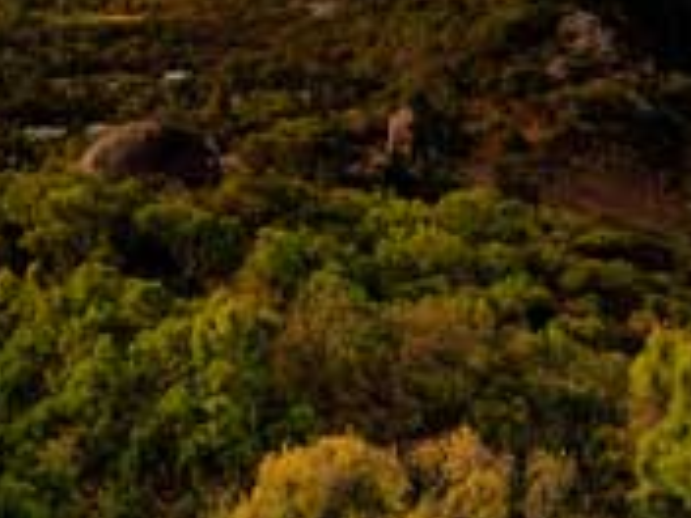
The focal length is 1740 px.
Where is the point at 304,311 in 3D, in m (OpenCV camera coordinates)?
(-1.10, 1.20, 40.44)

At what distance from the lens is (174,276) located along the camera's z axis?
60.1m

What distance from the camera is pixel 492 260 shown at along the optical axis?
62450 mm

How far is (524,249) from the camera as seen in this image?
66.2 metres

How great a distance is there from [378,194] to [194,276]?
2193cm

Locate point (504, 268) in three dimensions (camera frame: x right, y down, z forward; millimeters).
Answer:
(5305, 289, 62035)

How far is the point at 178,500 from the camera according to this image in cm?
3007

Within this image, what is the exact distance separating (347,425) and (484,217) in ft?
121

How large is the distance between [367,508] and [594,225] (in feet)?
189

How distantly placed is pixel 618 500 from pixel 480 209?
138 ft

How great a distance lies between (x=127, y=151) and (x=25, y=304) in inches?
1453

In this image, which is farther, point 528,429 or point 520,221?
point 520,221

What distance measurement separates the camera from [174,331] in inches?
1424

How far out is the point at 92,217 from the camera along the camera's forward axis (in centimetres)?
6045

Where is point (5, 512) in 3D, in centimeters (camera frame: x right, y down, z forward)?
(-497, 364, 2490)

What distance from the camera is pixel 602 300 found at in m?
61.6

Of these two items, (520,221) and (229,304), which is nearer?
(229,304)

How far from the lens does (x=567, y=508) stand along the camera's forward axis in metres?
28.8

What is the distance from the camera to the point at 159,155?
76.8 m

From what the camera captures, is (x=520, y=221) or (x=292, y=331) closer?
(x=292, y=331)

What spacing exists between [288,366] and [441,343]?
424cm
